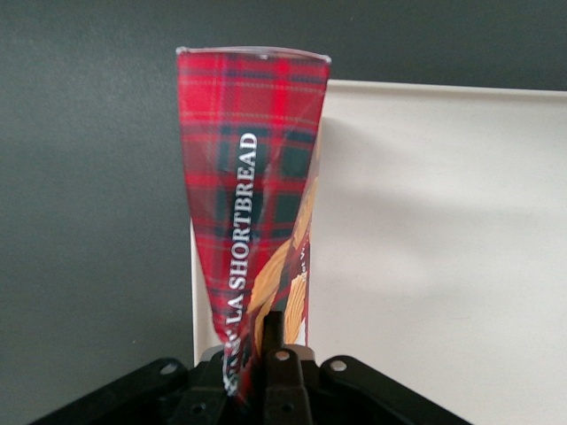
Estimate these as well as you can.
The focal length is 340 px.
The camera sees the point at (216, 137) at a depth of 0.09 m.
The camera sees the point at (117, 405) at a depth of 0.09 m.
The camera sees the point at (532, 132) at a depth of 0.23 m.
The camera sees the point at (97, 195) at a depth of 0.22 m.
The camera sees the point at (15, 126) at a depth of 0.21 m.
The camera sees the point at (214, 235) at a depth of 0.09 m.
